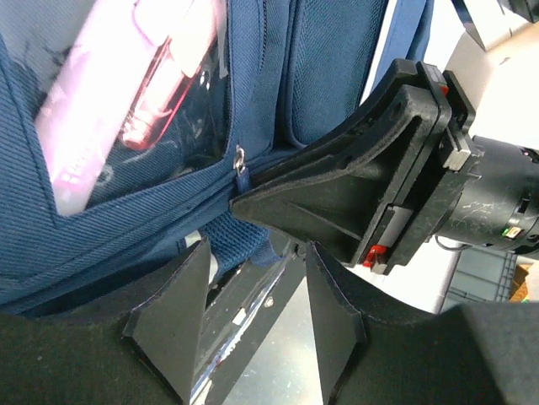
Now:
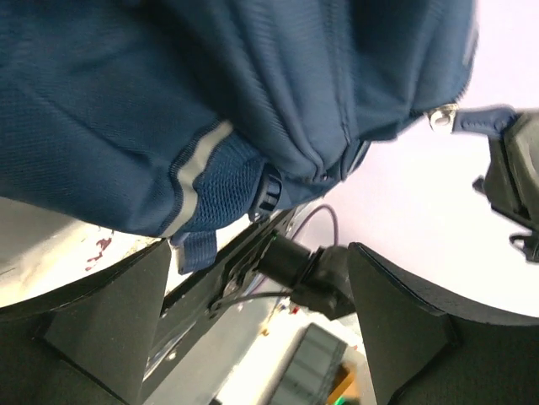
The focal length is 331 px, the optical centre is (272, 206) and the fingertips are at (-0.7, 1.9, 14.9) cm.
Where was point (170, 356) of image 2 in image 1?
[267, 303]
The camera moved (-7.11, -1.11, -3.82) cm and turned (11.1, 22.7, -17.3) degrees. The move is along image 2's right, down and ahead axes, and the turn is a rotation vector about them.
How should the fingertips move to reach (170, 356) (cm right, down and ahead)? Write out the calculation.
Same point in image 1: (267, 303)
Lens distortion: small
Corrected for the turn = (267, 303) rotated by (-11.1, -22.7, 17.3) degrees = (75, 364)
Parallax in x = 75 − 170 = -95 px
Pixels from centre = 75 − 272 = -197 px
Depth = (focal length × move right − pixels from centre × move ahead) / parallax = (331 × (-7.11) − (-197) × (-3.82)) / (-95) = (-2353.41 − 752.54) / (-95) = -3105.95 / (-95) = 32.7 cm
Right of the camera = (x − centre x) × depth / focal length = (170 − 272) × 32.7 / 331 = -10.1 cm
Down from the camera = (y − centre y) × depth / focal length = (356 − 206) × 32.7 / 331 = 14.8 cm
From the fingertips = (right, down, depth) − fingertips = (-10.1, 14.8, 32.7) − (-0.7, 1.9, 14.9) = (-9.4, 12.9, 17.8) cm
Between the fingers? no
